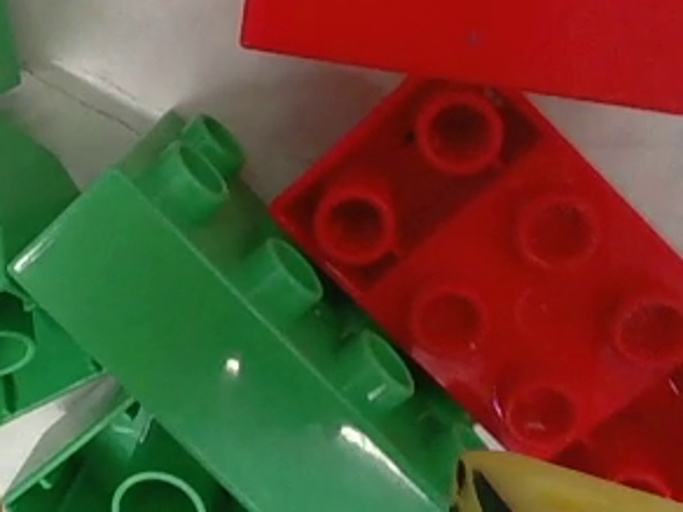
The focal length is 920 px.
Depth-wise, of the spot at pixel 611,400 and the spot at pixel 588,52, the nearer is the spot at pixel 588,52.
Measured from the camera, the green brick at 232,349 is 4.2 inches away.
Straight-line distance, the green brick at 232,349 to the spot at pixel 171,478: 1.1 inches.
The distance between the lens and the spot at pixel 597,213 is 4.4 inches.
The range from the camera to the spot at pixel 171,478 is 4.9 inches.
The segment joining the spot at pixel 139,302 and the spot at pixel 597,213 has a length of 2.1 inches.
